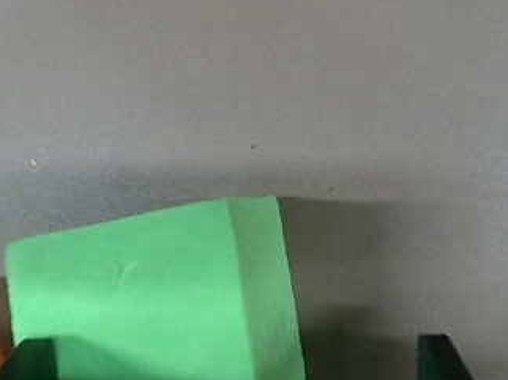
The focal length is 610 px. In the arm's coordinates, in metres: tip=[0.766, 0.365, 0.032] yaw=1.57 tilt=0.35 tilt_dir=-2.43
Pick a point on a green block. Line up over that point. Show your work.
Green block: at (158, 342)
Spot straight below the gripper: (239, 346)
Gap right in the picture ≈ -0.011 m
Gap up in the picture ≈ 0.006 m
Picture right, in the arm's axes = (cos(yaw), sin(yaw)) = (cos(1.57), sin(1.57)) = (0.001, 1.000)
Picture up, in the arm's axes = (-sin(yaw), cos(yaw)) = (-1.000, 0.001)
Move = gap right * picture right + gap up * picture up = -0.011 * (0.001, 1.000) + 0.006 * (-1.000, 0.001) = (-0.006, -0.011) m
New position = tip + move = (0.766, 0.365) + (-0.006, -0.011) = (0.760, 0.354) m
Distance to move = sqrt((-0.006)^2 + (-0.011)^2) = 0.013 m
Already lined up (within 0.02 m)? 0.013 < 0.02, so yes
